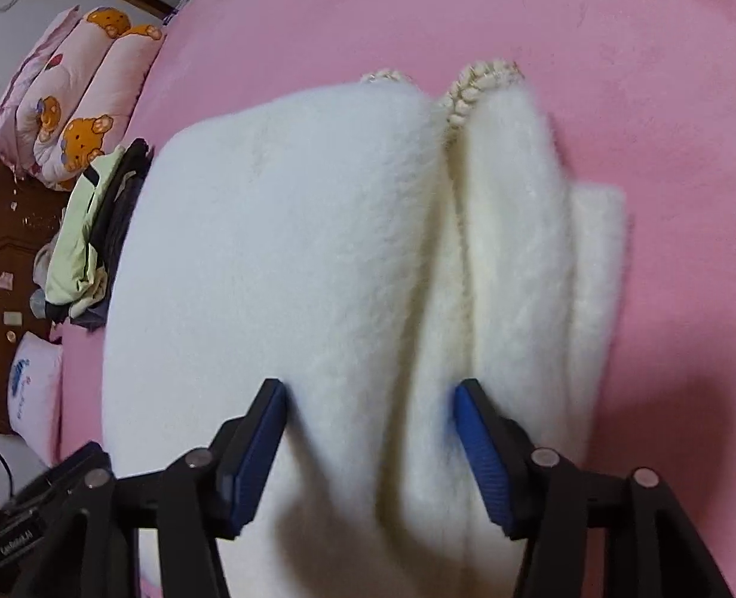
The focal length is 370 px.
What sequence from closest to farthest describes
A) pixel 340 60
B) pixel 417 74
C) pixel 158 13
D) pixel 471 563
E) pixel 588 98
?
pixel 471 563 < pixel 588 98 < pixel 417 74 < pixel 340 60 < pixel 158 13

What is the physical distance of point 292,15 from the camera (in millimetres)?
317

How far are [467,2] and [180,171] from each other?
0.696 ft

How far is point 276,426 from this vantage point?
10.5 centimetres

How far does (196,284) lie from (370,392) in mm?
101

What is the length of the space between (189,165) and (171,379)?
0.123 metres

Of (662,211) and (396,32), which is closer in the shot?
(662,211)

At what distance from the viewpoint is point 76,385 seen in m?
0.635

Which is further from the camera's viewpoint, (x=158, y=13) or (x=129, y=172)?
(x=158, y=13)

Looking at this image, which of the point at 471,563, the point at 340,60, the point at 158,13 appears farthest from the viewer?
the point at 158,13

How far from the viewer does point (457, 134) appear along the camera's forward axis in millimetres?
134

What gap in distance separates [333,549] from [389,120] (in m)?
0.154

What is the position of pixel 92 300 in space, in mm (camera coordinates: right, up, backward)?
(-397, -5, -419)

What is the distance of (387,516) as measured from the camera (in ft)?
0.346

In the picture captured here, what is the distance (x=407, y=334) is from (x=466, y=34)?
7.03 inches

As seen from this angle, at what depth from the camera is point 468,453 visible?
0.096 m

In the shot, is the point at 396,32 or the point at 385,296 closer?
the point at 385,296

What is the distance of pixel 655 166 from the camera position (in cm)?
10.1

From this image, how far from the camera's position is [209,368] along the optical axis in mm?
145

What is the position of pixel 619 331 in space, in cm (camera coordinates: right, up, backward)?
(8.7, -1.2, -10.5)

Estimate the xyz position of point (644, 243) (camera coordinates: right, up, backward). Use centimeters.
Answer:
(9.9, 1.9, -10.3)

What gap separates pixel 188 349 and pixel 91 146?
3.722 ft

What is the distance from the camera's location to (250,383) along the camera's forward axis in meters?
0.131
